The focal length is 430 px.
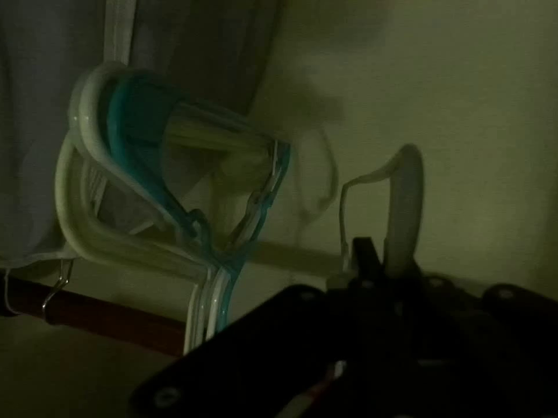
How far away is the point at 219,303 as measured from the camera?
35.2cm

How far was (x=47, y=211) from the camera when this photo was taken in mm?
369

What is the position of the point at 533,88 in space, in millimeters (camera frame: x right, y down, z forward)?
(290, -138, 472)

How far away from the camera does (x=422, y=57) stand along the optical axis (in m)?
0.510

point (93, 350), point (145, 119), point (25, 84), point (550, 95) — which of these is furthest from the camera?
point (93, 350)

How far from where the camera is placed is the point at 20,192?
1.134ft

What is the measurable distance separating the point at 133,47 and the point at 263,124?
235 millimetres

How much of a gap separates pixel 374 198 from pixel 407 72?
16.1 cm

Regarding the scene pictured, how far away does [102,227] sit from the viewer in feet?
0.649

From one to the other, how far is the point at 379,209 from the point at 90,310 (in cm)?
34.2

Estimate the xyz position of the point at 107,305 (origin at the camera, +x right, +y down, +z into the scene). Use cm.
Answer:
(-16.3, 9.2, 41.7)

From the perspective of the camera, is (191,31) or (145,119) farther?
(191,31)

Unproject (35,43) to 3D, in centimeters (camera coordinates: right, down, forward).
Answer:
(-17.1, -11.7, 31.4)

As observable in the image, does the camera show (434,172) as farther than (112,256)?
Yes

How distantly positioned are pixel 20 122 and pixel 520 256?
516mm

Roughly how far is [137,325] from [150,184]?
0.773ft

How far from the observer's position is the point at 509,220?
49.0cm

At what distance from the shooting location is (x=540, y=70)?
0.467 metres

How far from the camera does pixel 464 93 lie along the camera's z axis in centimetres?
49.7

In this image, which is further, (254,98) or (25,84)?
(254,98)

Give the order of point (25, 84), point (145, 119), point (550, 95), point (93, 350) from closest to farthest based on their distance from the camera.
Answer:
1. point (145, 119)
2. point (25, 84)
3. point (550, 95)
4. point (93, 350)

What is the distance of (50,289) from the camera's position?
0.445 m

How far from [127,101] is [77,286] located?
0.397 meters
